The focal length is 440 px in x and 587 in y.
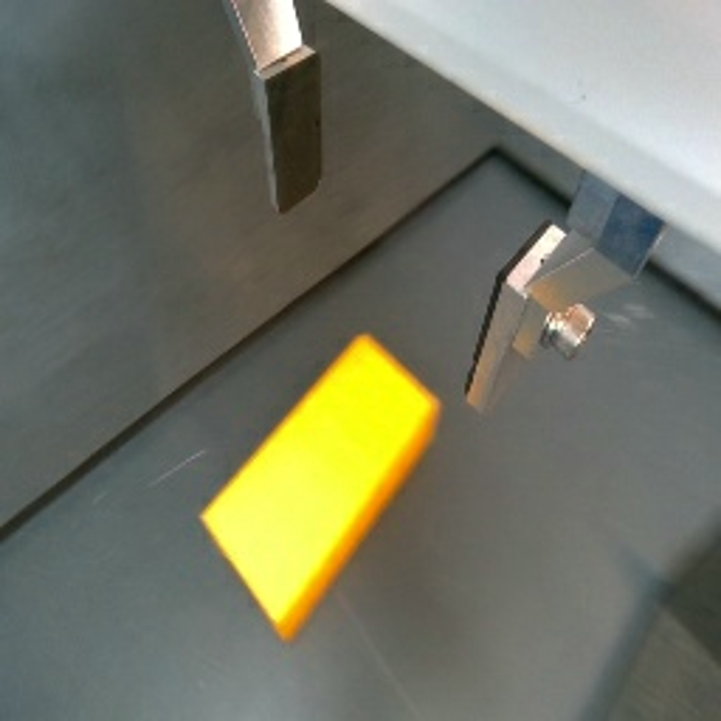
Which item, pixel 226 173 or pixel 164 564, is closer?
pixel 164 564

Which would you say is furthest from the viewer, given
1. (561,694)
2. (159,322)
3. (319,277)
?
(319,277)

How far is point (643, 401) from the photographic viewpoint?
0.793 ft

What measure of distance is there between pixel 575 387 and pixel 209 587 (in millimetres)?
206

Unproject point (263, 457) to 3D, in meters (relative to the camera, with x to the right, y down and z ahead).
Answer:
(-0.039, 0.031, 0.192)

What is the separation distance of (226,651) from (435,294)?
0.187 m

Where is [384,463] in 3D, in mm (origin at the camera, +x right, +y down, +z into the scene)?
(14, 33, 192)

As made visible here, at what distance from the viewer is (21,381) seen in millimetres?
199

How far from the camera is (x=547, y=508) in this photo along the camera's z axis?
213mm

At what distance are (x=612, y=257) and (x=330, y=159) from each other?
8.06 inches

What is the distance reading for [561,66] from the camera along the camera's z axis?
64 mm

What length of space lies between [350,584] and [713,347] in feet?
0.781

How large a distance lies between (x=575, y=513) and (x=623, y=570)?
0.026 m

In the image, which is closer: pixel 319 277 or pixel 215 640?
pixel 215 640

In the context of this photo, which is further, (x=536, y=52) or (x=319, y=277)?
(x=319, y=277)

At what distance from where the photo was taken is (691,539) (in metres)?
0.207

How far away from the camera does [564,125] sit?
6.7 cm

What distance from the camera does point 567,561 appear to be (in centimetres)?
20.2

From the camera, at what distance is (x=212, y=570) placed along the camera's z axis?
0.199 m

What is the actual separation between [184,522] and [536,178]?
0.950 ft

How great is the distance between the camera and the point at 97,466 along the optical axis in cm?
22.1

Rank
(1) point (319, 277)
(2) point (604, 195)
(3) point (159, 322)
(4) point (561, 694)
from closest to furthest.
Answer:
(2) point (604, 195) < (4) point (561, 694) < (3) point (159, 322) < (1) point (319, 277)

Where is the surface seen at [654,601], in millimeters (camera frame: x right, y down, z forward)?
(132, 78, 191)
